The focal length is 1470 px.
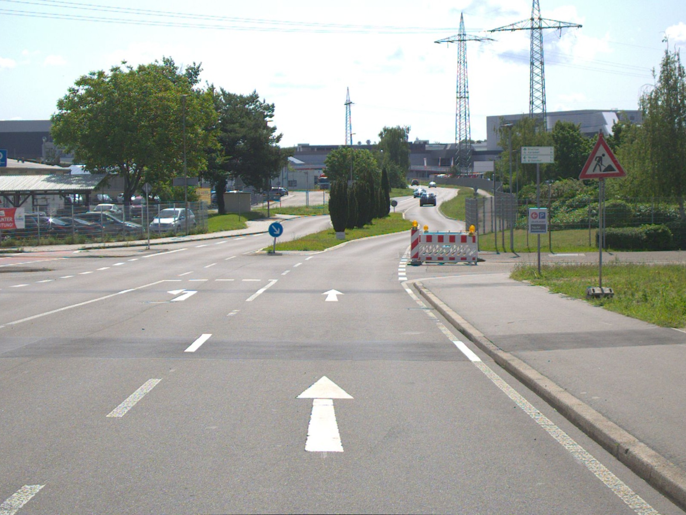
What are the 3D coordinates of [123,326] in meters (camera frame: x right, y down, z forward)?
(-3.32, 1.04, 22.19)

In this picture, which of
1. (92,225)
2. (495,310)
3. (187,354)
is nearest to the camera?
(187,354)

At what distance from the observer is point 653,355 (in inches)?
630

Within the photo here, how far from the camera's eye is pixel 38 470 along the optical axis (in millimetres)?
9225

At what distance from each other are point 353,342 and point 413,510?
1112 centimetres

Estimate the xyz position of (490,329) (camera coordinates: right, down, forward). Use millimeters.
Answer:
(2064, 1000, 20607)

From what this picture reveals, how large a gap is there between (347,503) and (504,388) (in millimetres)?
6093

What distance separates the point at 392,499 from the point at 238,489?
3.05 ft

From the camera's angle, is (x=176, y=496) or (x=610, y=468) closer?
(x=176, y=496)

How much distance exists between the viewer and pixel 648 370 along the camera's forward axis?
14.5m

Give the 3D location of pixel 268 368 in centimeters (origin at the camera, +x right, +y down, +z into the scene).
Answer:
(-81, 119, 1586)

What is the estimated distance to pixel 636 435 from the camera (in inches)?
407

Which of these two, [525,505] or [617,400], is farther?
[617,400]

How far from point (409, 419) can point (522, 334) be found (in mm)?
7915

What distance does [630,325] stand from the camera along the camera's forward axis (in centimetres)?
2024

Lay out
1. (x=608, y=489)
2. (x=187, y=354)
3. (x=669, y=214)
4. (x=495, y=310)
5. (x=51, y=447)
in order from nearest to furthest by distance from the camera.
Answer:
(x=608, y=489), (x=51, y=447), (x=187, y=354), (x=495, y=310), (x=669, y=214)

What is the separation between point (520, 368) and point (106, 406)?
4.96 metres

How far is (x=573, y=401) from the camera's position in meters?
12.4

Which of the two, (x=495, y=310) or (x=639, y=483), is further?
(x=495, y=310)

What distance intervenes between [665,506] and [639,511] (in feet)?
0.53

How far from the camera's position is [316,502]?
8.38 metres

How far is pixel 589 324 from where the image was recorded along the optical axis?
20.6m

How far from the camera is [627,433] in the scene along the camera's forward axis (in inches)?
410
